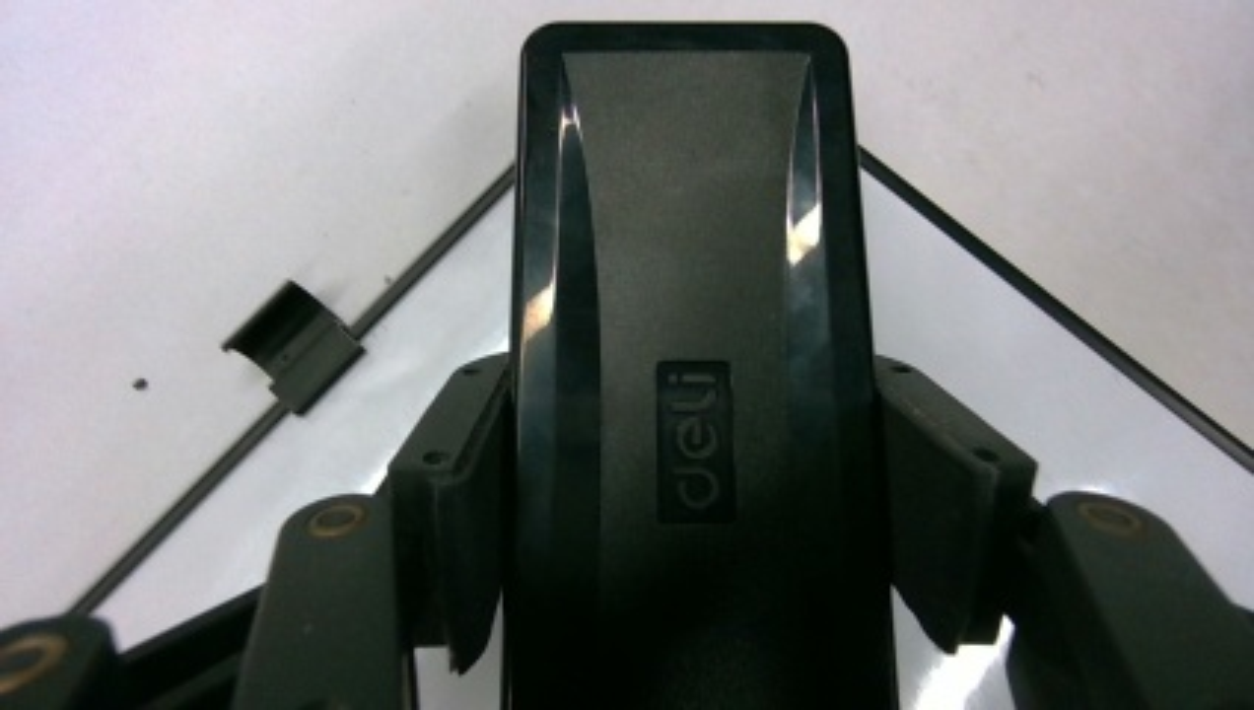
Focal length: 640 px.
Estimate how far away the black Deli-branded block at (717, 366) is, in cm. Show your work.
True size ~ 4.4 cm
Edge pixels: (516, 366), (870, 366)
Size in the image = 870 - 516 = 354 px
Distance from the camera = focal length * true size / size in the image = 640 * 4.4 / 354 = 8.0 cm
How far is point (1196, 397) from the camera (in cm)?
11.7
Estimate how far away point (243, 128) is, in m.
0.129
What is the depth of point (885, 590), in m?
0.075
